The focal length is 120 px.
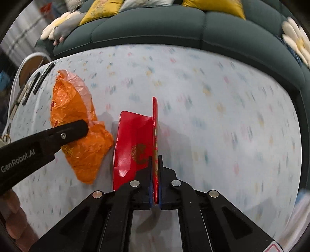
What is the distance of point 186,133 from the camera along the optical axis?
0.14m

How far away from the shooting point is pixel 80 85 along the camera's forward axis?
109mm

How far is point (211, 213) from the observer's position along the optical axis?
0.171 ft

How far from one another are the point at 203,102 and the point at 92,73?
225 mm

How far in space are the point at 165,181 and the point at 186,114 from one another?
94 millimetres

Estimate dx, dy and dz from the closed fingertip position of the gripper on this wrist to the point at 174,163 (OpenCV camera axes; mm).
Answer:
(20, 0, 1)

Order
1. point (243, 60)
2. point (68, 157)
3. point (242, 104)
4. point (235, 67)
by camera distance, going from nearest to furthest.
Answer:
point (68, 157) → point (242, 104) → point (235, 67) → point (243, 60)

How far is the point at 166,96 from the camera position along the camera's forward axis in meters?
0.16

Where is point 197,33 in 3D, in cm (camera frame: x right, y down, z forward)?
(19.6, -45.0, 39.6)

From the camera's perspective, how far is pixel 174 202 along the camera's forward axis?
0.06 m

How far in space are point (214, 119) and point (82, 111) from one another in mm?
155

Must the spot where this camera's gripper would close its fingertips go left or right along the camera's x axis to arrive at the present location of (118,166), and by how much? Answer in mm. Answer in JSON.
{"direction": "left", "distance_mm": 38}

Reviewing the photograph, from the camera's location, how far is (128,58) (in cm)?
21.0

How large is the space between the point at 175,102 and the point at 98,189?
0.15 metres

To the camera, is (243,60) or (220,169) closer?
(220,169)

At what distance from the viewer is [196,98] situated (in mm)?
155

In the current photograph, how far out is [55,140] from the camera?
0.230 feet

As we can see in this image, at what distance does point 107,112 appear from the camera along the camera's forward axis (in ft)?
0.55

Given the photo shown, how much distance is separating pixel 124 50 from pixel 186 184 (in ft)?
0.93

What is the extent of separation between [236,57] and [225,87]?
468mm

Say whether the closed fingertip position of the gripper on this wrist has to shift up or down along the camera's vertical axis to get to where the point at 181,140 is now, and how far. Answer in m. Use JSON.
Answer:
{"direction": "up", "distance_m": 0.025}

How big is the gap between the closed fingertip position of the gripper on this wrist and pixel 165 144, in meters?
0.03

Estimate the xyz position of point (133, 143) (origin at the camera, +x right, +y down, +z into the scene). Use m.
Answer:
(-0.022, 0.013, 0.119)

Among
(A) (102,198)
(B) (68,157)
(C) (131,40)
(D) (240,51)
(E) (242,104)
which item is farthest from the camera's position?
(C) (131,40)

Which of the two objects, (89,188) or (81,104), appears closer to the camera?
(81,104)

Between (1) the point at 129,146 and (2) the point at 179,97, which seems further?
(2) the point at 179,97

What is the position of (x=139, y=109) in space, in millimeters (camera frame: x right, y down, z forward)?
(-23, -29, 162)
